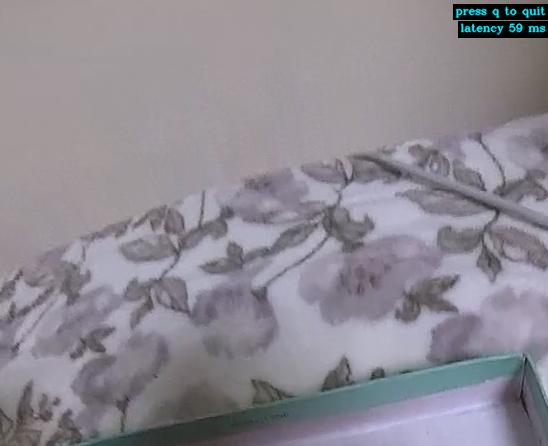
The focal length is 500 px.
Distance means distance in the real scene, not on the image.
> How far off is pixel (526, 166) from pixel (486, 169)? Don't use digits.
twenty-eight millimetres
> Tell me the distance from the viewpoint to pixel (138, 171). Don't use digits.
four hundred one millimetres
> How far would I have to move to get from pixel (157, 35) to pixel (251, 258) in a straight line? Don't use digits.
one hundred eighty-one millimetres
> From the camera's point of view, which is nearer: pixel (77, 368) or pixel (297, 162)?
pixel (77, 368)
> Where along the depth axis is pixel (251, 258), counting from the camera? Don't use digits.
three hundred fourteen millimetres
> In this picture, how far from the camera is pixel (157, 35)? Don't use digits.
three hundred forty-two millimetres
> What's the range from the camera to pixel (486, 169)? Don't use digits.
three hundred ten millimetres
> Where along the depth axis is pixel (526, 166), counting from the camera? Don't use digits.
three hundred one millimetres
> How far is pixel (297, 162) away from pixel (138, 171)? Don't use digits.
one hundred twenty-nine millimetres
